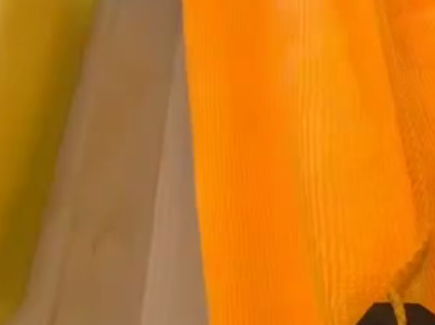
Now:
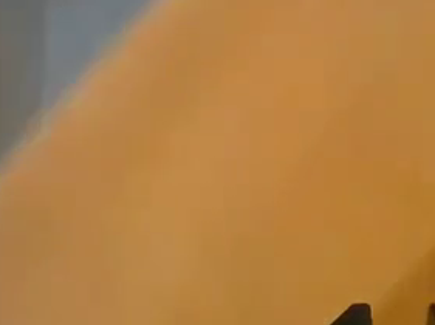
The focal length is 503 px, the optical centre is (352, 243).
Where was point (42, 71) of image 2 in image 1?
[172, 26]
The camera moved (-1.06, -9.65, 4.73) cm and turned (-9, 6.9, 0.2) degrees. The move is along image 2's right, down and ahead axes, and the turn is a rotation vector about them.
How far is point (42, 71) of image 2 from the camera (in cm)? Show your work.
Same point in image 1: (172, 26)
Lens distortion: small
Corrected for the turn = (172, 26) rotated by (9, -6.9, -0.2) degrees = (79, -91)
Disparity in y = -91 - 71 = -162 px
Pixels from centre = -91 - 243 = -334 px
Depth = (focal length * move down - pixels from centre * move ahead) / disparity = (503 * (-9.65) - (-334) * 4.73) / (-162) = (-4853.95 - (-1579.82)) / (-162) = -3274.13 / (-162) = 20.2 cm
